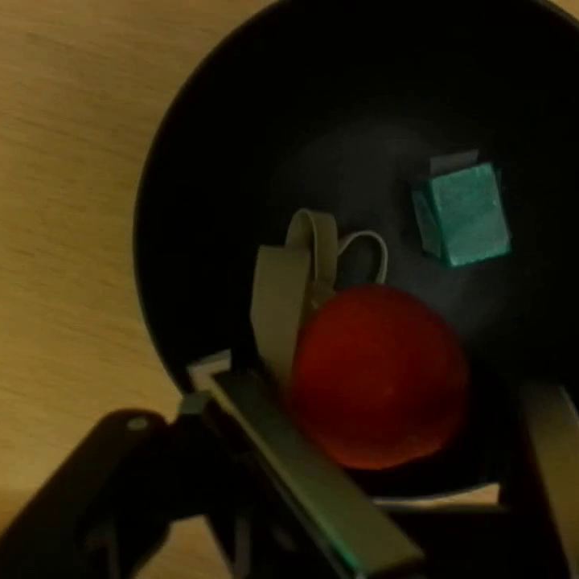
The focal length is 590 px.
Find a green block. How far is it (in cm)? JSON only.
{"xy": [460, 214], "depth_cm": 21.4}
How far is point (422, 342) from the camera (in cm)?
12.7
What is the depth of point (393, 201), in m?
0.24
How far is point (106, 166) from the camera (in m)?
0.26
